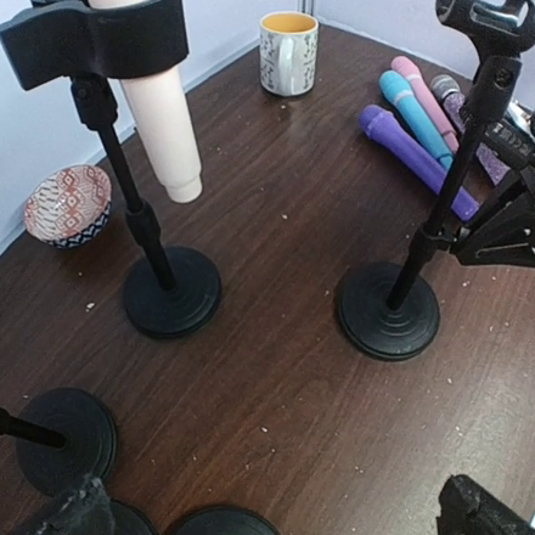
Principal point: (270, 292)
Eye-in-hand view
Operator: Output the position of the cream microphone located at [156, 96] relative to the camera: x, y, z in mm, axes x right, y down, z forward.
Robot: (-61, -103, 194)
